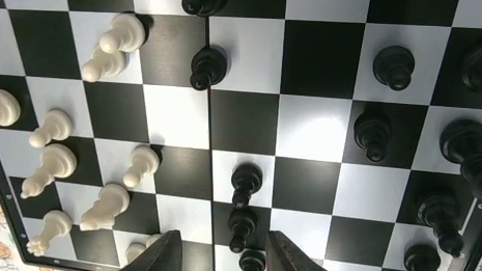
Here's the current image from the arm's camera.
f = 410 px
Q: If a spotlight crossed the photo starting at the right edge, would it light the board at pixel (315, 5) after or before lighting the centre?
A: before
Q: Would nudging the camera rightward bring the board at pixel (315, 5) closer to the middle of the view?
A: yes
